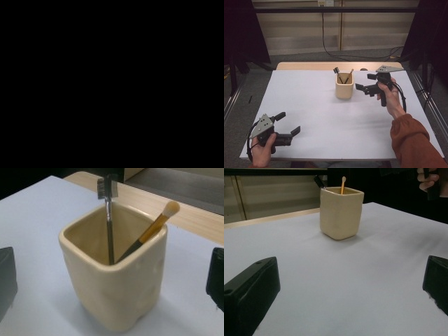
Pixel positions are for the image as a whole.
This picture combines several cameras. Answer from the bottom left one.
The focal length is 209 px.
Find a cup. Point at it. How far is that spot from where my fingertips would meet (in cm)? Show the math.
Where the fingertips would meet: at (109, 257), depth ≈ 11.2 cm
Cup: at (115, 275), depth ≈ 15.9 cm
Forward = object depth − fingertip depth = 15.9 − 11.2 = 4.7 cm
Right of the fingertips ≈ 0.9 cm
Down from the fingertips ≈ 1.7 cm
Distance = √(forward² + right² + down²) = √(4.7² + 0.9² + 1.7²) = 5.1 cm
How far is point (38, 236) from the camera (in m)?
0.38
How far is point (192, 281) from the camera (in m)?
0.27
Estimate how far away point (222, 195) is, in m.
1.49
